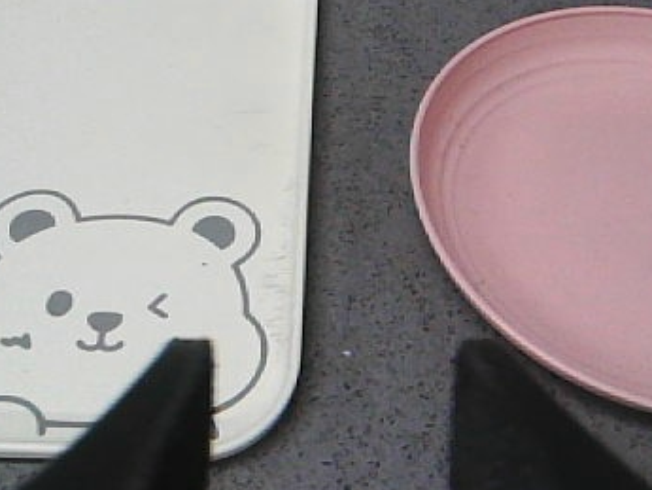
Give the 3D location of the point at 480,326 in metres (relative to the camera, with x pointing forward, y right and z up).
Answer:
(0.346, 0.057, -0.030)

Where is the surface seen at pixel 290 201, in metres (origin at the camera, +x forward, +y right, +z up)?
(0.368, -0.014, 0.017)

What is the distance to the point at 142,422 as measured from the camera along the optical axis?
9.4cm

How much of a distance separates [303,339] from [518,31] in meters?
0.169

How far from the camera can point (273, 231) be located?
0.360 meters

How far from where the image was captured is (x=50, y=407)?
0.318 metres

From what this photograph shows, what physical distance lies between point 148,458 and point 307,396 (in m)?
0.241

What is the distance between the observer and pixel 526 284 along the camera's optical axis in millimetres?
349

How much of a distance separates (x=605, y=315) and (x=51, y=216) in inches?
8.32

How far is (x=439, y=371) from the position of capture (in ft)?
1.096

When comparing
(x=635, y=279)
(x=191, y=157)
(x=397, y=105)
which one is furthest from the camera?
(x=397, y=105)

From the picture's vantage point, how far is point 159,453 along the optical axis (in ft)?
0.297

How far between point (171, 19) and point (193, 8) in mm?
13

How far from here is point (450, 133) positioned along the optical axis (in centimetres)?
38.1

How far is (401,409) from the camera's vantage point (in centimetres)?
32.5

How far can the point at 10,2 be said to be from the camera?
43.3cm

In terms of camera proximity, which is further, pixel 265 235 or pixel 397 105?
pixel 397 105

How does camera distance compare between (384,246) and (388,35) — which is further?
(388,35)

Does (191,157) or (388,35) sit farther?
(388,35)

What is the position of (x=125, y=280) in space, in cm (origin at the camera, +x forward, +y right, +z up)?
(34.7, -7.3, -1.3)

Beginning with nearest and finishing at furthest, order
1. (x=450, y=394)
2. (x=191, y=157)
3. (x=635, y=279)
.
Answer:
(x=450, y=394) → (x=635, y=279) → (x=191, y=157)

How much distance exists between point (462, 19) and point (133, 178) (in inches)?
7.07

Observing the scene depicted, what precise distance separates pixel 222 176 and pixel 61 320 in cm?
8.4
